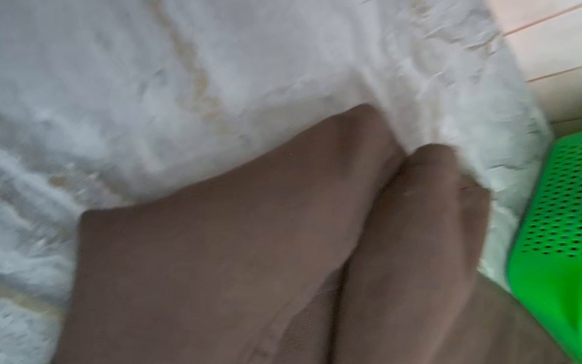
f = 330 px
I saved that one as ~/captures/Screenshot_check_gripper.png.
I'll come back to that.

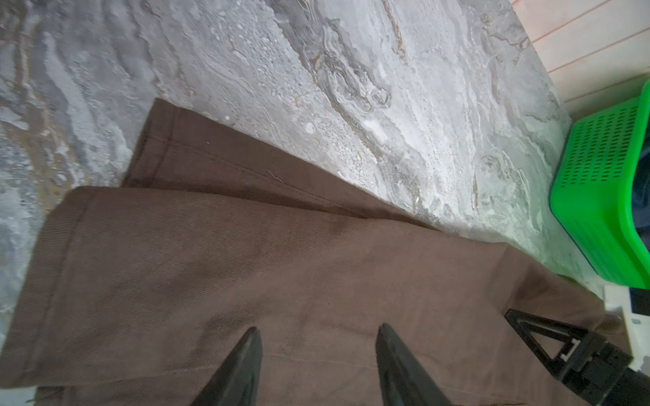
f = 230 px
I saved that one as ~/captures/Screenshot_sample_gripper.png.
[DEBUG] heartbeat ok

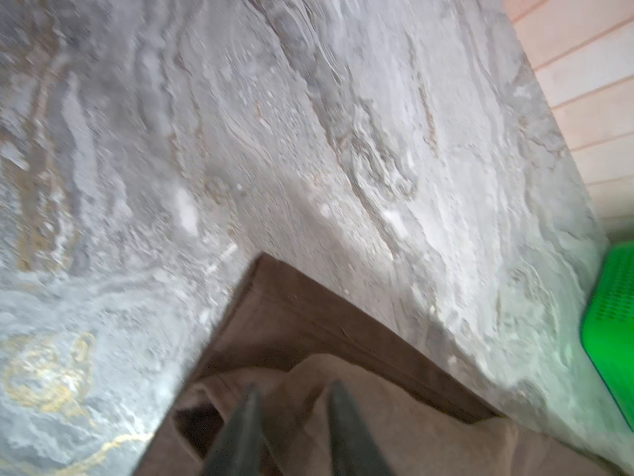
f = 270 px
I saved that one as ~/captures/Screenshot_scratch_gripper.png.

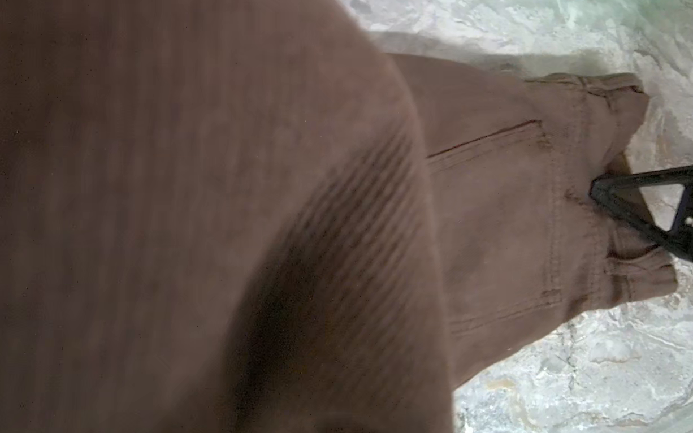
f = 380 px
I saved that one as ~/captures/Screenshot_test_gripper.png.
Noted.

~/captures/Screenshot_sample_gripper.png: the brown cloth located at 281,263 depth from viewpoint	196 millimeters
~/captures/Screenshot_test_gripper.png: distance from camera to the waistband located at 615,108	282 millimeters
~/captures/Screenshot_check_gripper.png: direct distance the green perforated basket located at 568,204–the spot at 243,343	329 millimeters
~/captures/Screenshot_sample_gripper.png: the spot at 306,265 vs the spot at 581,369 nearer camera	the spot at 306,265
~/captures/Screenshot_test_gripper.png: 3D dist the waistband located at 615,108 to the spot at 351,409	324 millimeters
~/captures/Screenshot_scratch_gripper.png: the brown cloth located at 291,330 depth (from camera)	211 millimeters
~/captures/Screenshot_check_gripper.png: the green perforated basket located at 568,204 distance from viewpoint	291 millimeters
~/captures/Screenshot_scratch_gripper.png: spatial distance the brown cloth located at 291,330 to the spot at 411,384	140 millimeters
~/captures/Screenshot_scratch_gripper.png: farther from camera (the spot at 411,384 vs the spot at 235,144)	the spot at 411,384
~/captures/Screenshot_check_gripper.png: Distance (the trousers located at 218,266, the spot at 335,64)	141 millimeters
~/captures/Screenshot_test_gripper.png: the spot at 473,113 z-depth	247 millimeters
